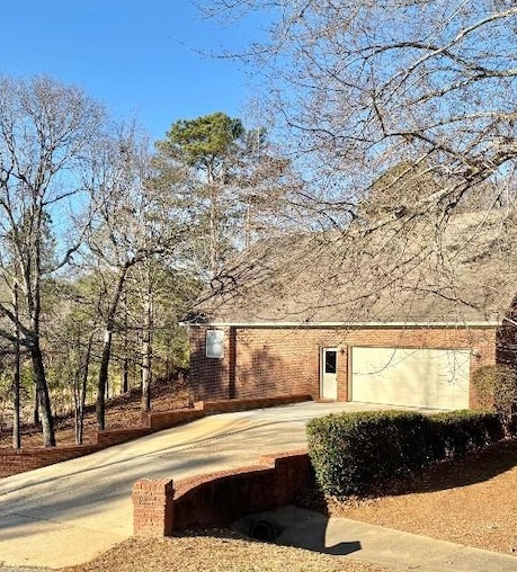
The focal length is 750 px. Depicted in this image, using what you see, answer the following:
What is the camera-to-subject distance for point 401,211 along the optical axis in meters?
8.29

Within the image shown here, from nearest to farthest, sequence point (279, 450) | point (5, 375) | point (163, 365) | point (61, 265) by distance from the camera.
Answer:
point (279, 450) < point (61, 265) < point (5, 375) < point (163, 365)

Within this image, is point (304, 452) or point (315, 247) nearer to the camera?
point (315, 247)

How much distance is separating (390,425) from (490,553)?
4178 millimetres

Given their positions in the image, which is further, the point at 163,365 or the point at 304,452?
the point at 163,365

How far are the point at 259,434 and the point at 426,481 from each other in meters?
4.10

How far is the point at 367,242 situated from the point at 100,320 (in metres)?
12.6

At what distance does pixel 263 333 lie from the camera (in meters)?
25.0

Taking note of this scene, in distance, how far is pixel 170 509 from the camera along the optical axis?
952 centimetres

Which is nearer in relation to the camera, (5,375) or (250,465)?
(250,465)

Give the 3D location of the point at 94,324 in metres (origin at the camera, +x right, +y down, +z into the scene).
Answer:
(-4.44, 1.04, 20.26)

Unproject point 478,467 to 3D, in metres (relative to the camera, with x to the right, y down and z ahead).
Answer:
(4.41, 3.65, 15.28)

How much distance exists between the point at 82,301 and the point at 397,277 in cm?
1311

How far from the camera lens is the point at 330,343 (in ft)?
75.1

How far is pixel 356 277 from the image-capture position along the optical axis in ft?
30.3

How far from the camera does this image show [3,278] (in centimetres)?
2041

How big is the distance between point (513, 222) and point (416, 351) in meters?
12.5

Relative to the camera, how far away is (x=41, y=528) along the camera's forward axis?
10858mm

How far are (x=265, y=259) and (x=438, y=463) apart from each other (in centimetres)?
539

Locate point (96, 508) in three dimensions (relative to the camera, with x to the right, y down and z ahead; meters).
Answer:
(-2.54, 3.47, 11.86)

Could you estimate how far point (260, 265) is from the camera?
1569 cm

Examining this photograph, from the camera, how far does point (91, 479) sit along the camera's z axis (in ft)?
45.4

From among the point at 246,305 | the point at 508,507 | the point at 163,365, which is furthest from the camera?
the point at 163,365
